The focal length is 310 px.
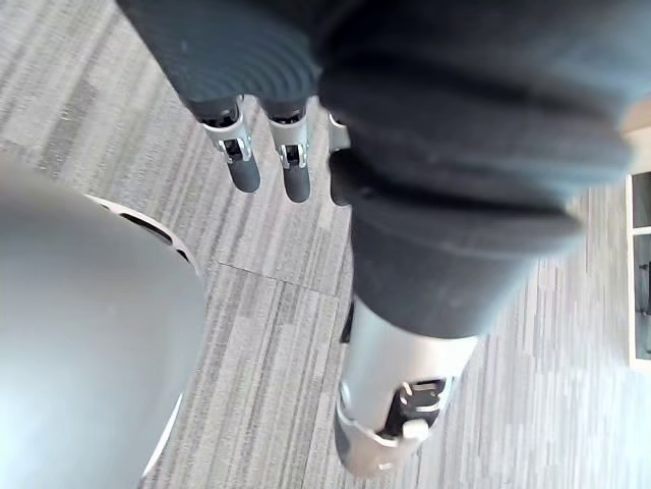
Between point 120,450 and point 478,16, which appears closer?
point 478,16

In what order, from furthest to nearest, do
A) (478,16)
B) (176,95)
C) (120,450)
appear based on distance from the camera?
(176,95) > (120,450) > (478,16)

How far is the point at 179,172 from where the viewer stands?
550mm

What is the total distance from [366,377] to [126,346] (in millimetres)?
114

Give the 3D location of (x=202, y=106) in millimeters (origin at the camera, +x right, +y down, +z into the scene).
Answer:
(-41, -45, 95)

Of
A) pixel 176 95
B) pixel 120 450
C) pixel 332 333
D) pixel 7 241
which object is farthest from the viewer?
pixel 332 333

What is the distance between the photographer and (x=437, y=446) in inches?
37.50

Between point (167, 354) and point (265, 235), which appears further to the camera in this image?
point (265, 235)

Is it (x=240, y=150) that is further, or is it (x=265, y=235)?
(x=265, y=235)

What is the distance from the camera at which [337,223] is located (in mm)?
756

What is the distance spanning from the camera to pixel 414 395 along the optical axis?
0.080 m

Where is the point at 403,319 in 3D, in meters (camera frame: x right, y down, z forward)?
(0.013, 0.013, 0.060)

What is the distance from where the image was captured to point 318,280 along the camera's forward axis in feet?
2.341

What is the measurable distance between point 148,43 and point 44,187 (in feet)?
0.343

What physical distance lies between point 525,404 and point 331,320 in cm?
112.6

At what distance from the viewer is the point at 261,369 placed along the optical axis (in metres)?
0.617

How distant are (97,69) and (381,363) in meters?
0.651

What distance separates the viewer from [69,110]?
0.465 m

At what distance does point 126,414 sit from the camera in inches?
5.30

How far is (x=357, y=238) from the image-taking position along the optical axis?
6.2 centimetres

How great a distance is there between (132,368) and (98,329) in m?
0.023

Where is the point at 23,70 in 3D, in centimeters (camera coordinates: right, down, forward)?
(-44.6, -25.9, 43.4)
